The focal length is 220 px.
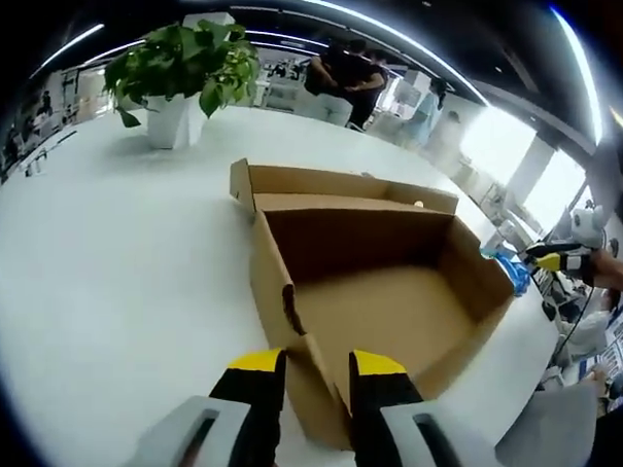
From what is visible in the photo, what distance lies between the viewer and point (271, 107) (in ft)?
8.524

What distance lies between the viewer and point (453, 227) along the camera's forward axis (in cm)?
27.7

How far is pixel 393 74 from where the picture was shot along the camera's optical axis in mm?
4443

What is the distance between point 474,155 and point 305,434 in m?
4.970

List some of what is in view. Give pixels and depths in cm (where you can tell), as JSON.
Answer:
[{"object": "brown cardboard shoe box", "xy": [390, 313], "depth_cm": 20.9}, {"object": "white table", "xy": [103, 260]}]

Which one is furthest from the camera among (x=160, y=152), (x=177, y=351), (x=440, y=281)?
(x=160, y=152)

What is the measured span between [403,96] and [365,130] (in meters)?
1.462

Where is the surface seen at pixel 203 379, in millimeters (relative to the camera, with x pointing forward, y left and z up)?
(124, 85, -110)

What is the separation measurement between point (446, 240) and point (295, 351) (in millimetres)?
291

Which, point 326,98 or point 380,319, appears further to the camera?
point 326,98

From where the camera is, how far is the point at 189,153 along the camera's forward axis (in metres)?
0.377

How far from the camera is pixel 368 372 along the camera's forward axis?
7.9 cm

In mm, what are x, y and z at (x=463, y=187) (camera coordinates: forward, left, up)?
(3445, -2979, 969)

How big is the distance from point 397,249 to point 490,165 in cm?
458.8

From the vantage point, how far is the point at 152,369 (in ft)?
0.366

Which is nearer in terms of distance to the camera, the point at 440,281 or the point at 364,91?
the point at 440,281

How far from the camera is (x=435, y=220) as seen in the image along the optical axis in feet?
0.855

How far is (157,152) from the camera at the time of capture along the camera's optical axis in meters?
0.354
